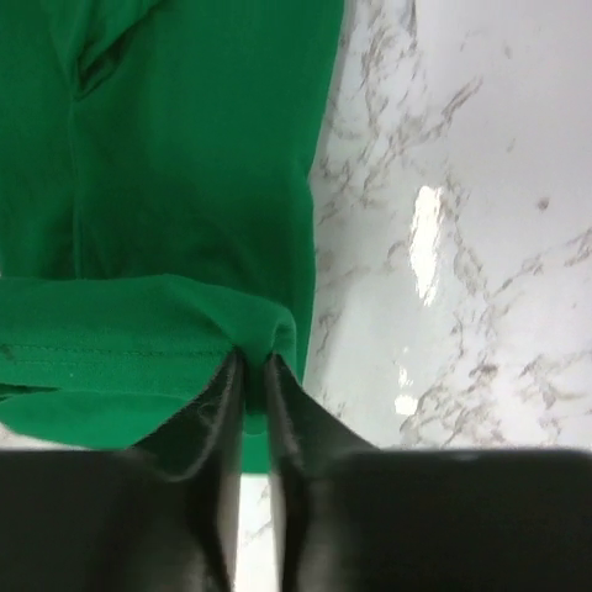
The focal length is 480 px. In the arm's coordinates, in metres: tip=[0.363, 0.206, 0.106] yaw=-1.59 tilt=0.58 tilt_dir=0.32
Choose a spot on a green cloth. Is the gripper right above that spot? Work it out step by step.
Green cloth: pixel (147, 128)
Going straight down, the gripper lands at: (253, 364)
Error right in the picture ~ -0.061 m
Error up in the picture ~ 0.070 m
Picture right, in the arm's axes = (cos(yaw), sin(yaw)) = (cos(-1.59), sin(-1.59)) = (-0.019, -1.000)
Picture up, in the arm's axes = (-sin(yaw), cos(yaw)) = (1.000, -0.019)
Move = error right * picture right + error up * picture up = -0.061 * (-0.019, -1.000) + 0.070 * (1.000, -0.019) = (0.071, 0.060) m
Target = tip + move = (0.363, 0.206) + (0.071, 0.060) = (0.434, 0.266) m
Distance to move = sqrt(0.071**2 + 0.060**2) = 0.093 m
Lined up (within 0.02 m)? 0.093 >= 0.02, so no
